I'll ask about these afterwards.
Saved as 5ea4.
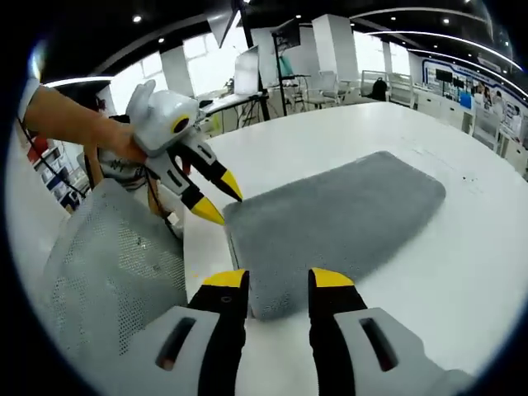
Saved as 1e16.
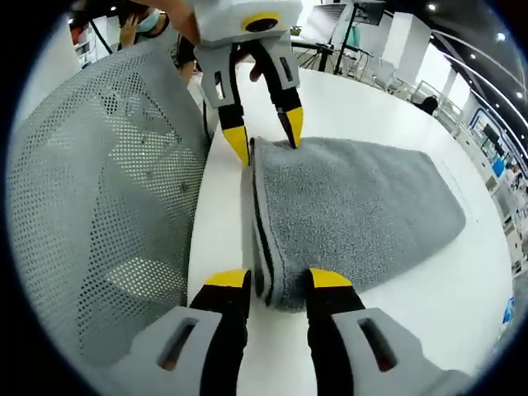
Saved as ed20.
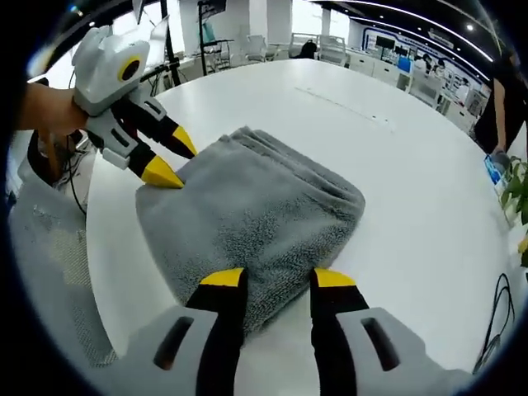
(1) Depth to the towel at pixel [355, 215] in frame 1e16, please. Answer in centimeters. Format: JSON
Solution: {"answer_cm": 15.4}
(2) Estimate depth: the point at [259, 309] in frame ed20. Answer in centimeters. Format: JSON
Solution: {"answer_cm": 9.6}
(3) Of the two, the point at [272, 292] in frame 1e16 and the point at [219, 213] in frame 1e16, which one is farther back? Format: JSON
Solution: {"answer": "point at [219, 213] in frame 1e16"}
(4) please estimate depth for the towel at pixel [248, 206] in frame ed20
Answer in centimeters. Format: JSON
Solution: {"answer_cm": 14.6}
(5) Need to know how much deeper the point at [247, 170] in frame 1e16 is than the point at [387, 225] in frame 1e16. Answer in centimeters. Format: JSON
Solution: {"answer_cm": 4.5}
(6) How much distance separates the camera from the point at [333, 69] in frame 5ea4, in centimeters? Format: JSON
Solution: {"answer_cm": 316.8}
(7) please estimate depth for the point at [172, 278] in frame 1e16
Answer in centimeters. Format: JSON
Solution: {"answer_cm": 11.5}
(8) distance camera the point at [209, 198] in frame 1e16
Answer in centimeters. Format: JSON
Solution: {"answer_cm": 16.5}
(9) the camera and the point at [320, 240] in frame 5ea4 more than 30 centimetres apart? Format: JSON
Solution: {"answer": false}
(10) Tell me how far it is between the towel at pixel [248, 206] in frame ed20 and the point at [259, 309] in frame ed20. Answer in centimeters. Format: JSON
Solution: {"answer_cm": 8.3}
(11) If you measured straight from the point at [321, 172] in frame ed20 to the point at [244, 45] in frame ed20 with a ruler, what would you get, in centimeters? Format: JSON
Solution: {"answer_cm": 364.3}
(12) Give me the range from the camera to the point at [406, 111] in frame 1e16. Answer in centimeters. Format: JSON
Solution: {"answer_cm": 50.4}
